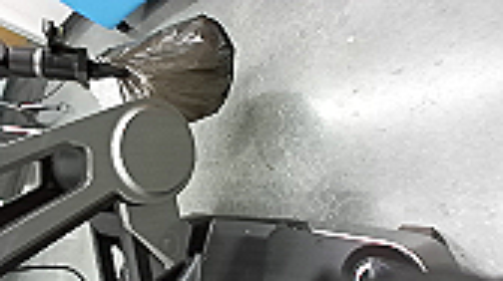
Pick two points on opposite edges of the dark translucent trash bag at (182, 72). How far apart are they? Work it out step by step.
Actual size ≈ 27.5 cm
Endpoints: (124, 96), (233, 53)
Size in pixels = √((233 − 124)² + (96 − 53)²) = 117 px
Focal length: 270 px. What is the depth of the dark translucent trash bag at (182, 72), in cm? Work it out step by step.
Distance = focal length × actual size / size in pixels = 270 × 27.5 / 117 = 63.5 cm
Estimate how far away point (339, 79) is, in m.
0.752
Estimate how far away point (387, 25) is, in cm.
71.4
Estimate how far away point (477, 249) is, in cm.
48.7
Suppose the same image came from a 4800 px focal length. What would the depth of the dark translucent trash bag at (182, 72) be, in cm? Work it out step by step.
Distance = focal length × actual size / size in pixels = 4800 × 27.5 / 117 = 1128.2 cm
